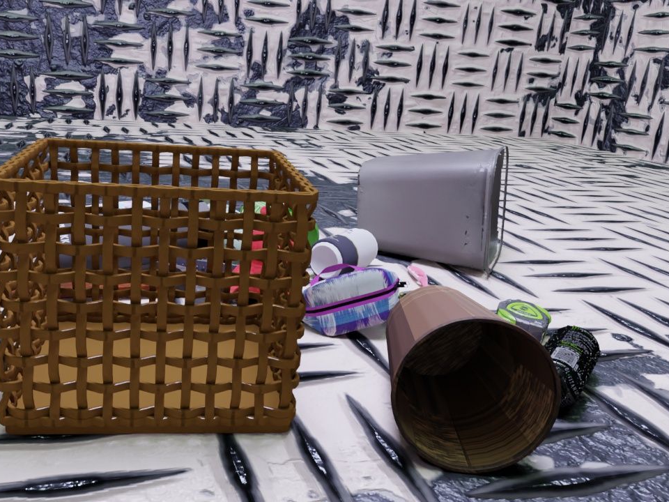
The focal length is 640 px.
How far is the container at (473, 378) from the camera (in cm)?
59.0
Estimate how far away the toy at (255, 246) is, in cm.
84.6
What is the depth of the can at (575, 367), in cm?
66.9
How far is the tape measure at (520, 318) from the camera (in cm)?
80.2
